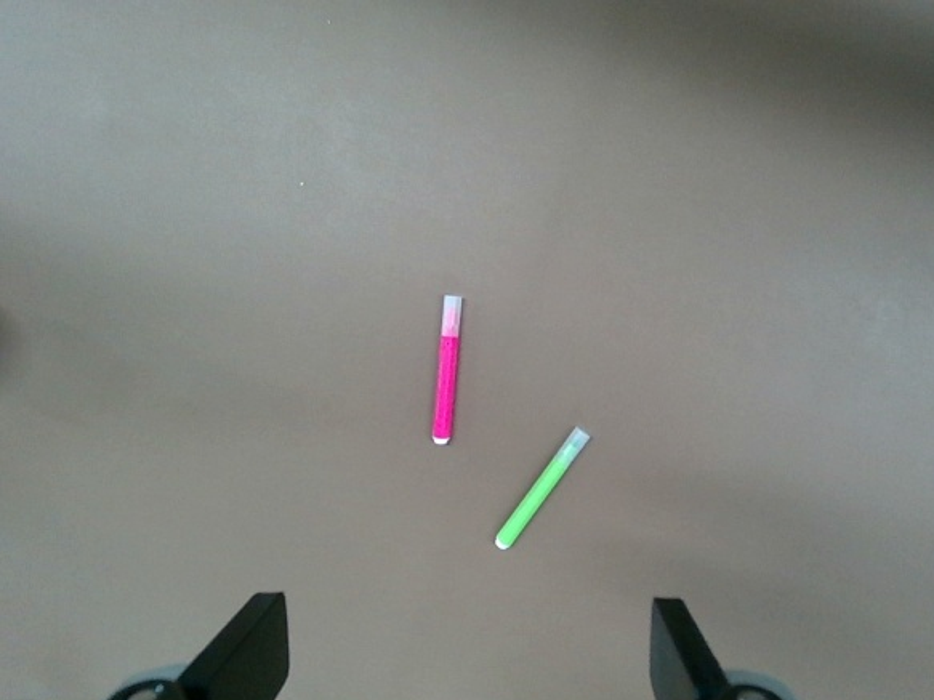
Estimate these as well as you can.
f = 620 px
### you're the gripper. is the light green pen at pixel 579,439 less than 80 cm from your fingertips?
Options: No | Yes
Yes

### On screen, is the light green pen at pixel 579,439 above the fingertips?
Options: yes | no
yes

